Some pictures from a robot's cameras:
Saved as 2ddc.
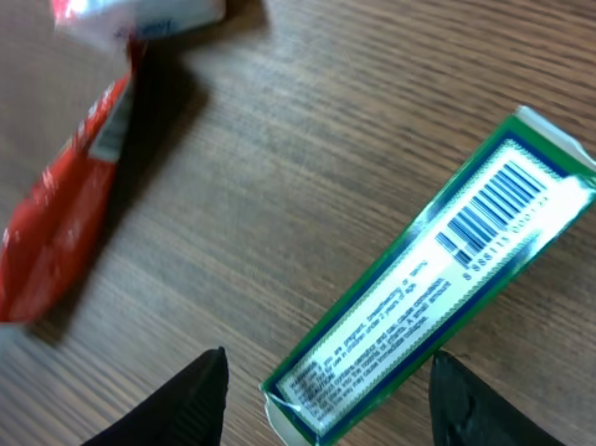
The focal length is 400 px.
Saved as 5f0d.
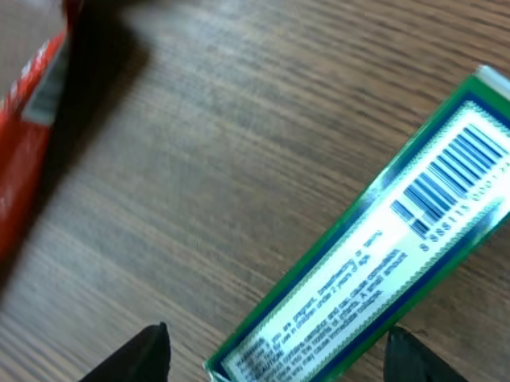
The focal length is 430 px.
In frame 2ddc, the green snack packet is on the right.
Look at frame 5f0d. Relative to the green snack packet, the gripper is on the left.
